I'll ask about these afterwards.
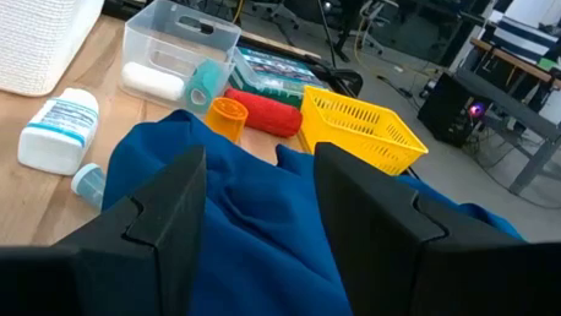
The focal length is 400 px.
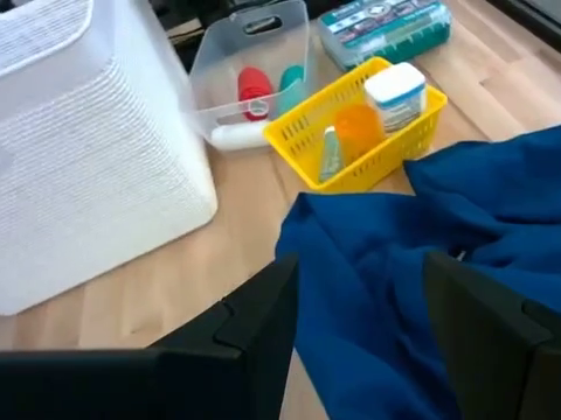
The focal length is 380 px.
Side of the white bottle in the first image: left.
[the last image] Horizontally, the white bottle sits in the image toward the right.
